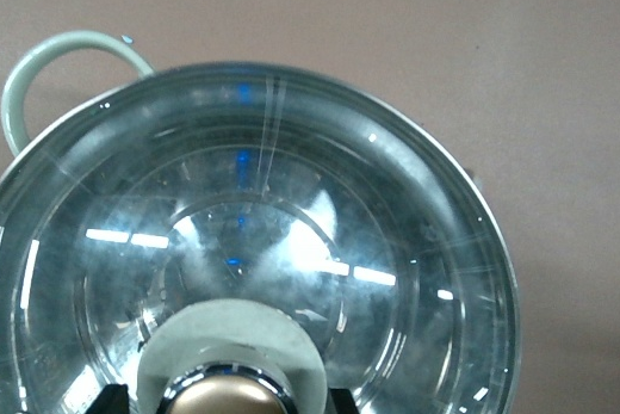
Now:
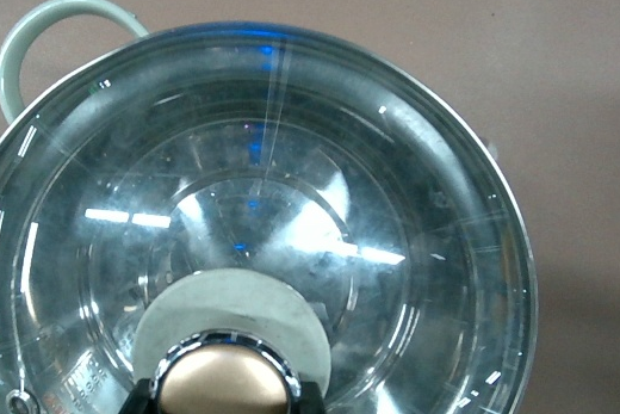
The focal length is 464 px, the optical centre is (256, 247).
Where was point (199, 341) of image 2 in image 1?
[203, 373]
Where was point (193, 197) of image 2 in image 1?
[189, 219]
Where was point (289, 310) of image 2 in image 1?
[287, 339]
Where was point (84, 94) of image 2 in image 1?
[89, 127]
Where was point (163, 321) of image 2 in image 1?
[167, 349]
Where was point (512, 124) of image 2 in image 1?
[495, 152]
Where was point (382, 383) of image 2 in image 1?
[369, 403]
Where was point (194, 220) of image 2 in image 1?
[190, 241]
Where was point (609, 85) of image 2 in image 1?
[586, 116]
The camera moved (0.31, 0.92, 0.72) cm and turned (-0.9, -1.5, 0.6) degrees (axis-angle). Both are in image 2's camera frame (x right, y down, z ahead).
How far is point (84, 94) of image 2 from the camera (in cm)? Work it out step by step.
In image 1: (89, 127)
Lens distortion: small
With the camera's turn undone = (89, 127) rotated by (0.9, 1.5, -0.6) degrees = (101, 122)
Shift in y = 122 - 94 = 28 px
Pixels from centre = 122 - 247 = -125 px
Depth = (focal length * move down - pixels from centre * move ahead) / shift = (464 * 0.92 - (-125) * 0.72) / 28 = (426.88 - (-90)) / 28 = 516.88 / 28 = 18.5 cm
